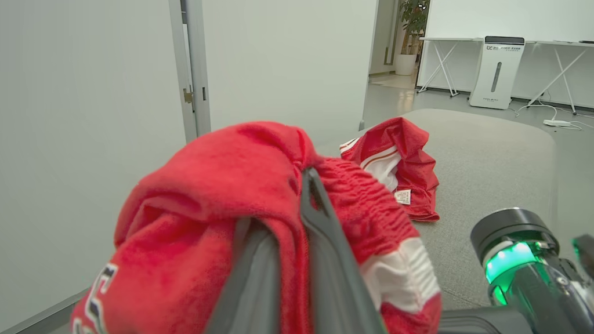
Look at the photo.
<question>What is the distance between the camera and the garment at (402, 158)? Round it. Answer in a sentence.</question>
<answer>The distance between the lens and the garment at (402, 158) is 47 centimeters.</answer>
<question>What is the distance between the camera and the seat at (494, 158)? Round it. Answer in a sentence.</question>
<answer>The distance between the lens and the seat at (494, 158) is 68 centimeters.</answer>
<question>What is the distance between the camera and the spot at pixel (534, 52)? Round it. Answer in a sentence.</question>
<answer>The distance between the lens and the spot at pixel (534, 52) is 302 centimeters.</answer>
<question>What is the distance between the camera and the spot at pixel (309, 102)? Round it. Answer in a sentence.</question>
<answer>The distance between the lens and the spot at pixel (309, 102) is 110 centimeters.</answer>
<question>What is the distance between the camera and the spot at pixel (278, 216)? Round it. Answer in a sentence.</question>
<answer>The distance between the lens and the spot at pixel (278, 216) is 8 centimeters.</answer>
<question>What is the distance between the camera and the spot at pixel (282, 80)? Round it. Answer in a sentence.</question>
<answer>The distance between the lens and the spot at pixel (282, 80) is 95 centimeters.</answer>
